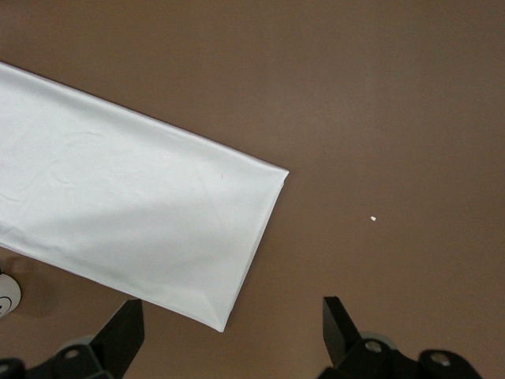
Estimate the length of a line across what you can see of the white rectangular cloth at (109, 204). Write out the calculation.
True span ≈ 34.8 cm
Edge pixels: (82, 275), (144, 116)
Span in the image = √((144 − 82)² + (275 − 116)²) = 171 px
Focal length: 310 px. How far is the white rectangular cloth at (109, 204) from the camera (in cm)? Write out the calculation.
Depth = focal length × true span / span in the image = 310 × 34.8 / 171 = 63.1 cm
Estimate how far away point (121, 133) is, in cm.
58.5
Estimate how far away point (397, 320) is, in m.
0.61
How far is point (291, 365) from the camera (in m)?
0.63
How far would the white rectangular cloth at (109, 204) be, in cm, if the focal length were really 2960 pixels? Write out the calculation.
Depth = focal length × true span / span in the image = 2960 × 34.8 / 171 = 602.4 cm
